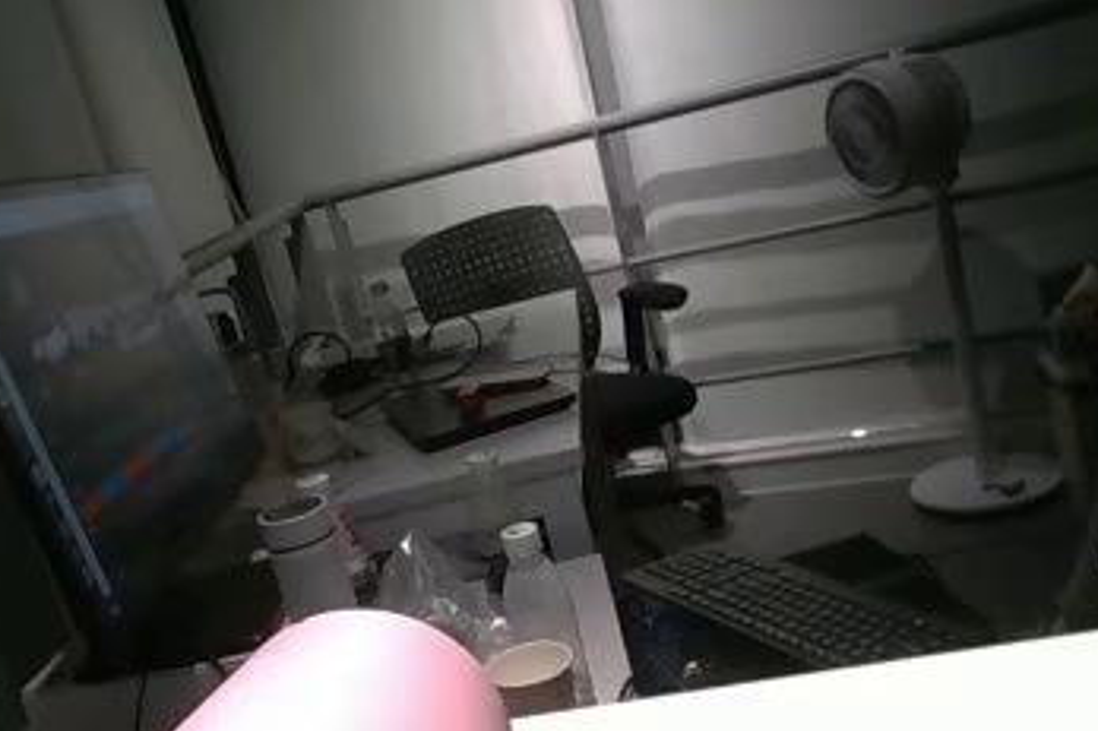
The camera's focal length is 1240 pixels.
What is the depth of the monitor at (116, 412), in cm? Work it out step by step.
True span: about 35.7 cm
Edges: (7, 185), (187, 558)
Span in pixels = sqrt((187 - 7)^2 + (558 - 185)^2) = 414 px
Depth = focal length * true span / span in pixels = 1240 * 35.7 / 414 = 106.9 cm
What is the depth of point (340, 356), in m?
2.205
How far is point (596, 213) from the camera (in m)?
3.092
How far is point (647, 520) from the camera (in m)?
3.127
